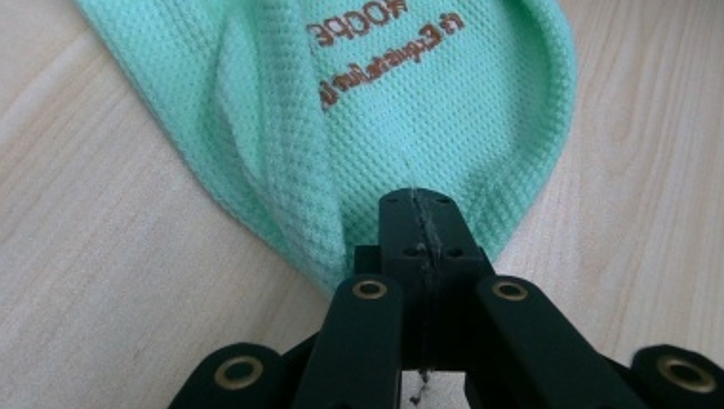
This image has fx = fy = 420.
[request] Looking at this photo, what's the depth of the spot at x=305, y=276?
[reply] 9.6 centimetres
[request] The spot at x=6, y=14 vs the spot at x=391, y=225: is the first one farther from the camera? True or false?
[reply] True
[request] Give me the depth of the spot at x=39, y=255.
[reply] 9.7 centimetres
